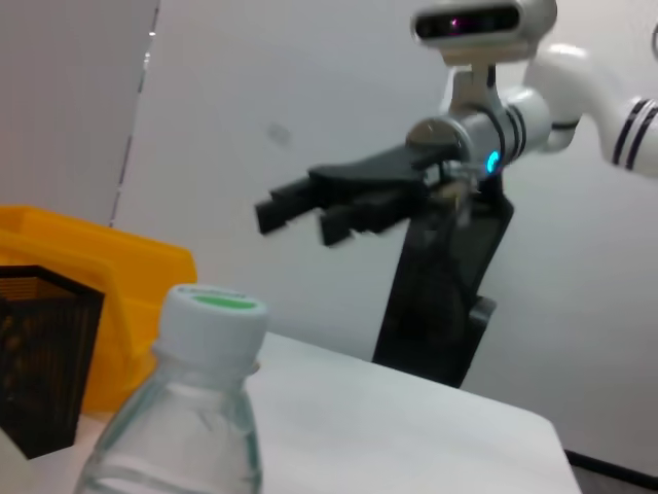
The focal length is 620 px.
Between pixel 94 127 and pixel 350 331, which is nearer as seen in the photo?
pixel 94 127

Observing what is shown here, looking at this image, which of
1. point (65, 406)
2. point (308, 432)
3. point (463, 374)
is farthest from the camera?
point (463, 374)

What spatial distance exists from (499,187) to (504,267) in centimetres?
35.5

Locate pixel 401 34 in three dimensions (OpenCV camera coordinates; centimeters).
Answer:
(10.3, -27.7, 81.4)

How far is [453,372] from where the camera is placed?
1946 millimetres

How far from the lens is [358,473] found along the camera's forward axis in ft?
1.620

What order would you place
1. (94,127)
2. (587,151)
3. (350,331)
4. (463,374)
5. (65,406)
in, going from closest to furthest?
1. (65,406)
2. (94,127)
3. (350,331)
4. (463,374)
5. (587,151)

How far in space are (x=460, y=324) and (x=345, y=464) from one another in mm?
1701

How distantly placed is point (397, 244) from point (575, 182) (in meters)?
1.758

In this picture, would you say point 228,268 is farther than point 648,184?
No

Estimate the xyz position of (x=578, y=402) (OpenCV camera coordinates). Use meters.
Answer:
(1.008, 0.605, 2.486)

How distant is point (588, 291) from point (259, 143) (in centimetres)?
194.9

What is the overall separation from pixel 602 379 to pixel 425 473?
2.211 meters

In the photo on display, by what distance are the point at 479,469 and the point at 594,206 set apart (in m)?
2.048

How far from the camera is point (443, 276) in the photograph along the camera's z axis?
2.213 metres

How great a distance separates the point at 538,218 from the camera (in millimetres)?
2395

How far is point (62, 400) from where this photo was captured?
16.22 inches

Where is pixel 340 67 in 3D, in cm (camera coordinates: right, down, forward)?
(2.5, -23.8, 82.2)

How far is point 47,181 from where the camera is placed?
78.0 centimetres

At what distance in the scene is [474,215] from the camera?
2252 millimetres

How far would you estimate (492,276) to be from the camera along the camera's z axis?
2.446m

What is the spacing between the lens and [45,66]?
0.765 metres
